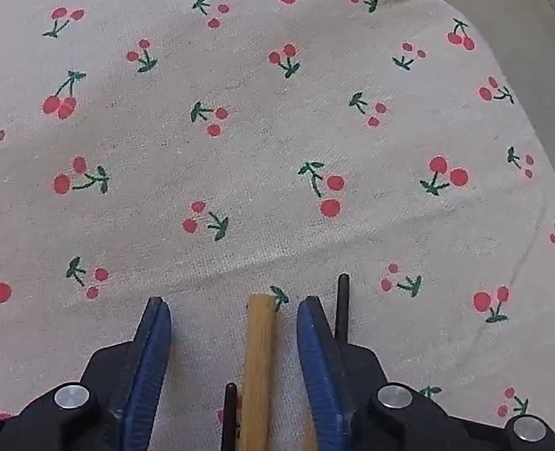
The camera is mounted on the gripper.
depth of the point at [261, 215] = 13.4cm
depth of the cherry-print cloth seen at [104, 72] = 13.4cm
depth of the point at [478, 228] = 13.9cm
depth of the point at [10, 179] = 12.5cm
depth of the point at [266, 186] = 13.6cm
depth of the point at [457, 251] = 13.7cm
